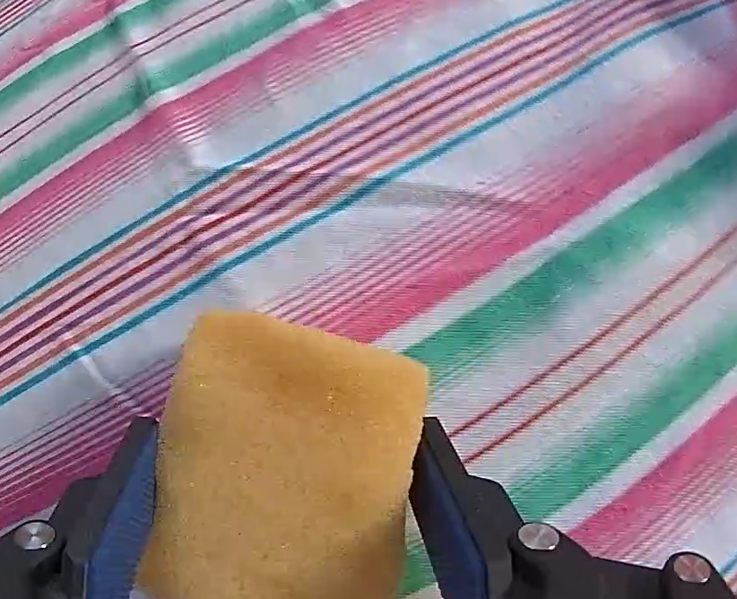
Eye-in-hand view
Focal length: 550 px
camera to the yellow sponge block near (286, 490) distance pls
100 mm.
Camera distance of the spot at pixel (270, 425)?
104 mm.
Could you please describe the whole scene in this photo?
A gripper with dark jaws and blue inner pads is at the bottom of the view, with a yellow, sponge-like block between its jaws. Behind it is a slightly creased white fabric with diagonal stripes in pink, green, blue, orange, red and purple.
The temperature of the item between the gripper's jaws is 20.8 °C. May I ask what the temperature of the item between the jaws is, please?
It is 20.8 °C.
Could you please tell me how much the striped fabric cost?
I'm sorry, but the photo can't tell me what the fabric cost.
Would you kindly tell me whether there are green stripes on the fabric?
Yes, the fabric has green stripes.
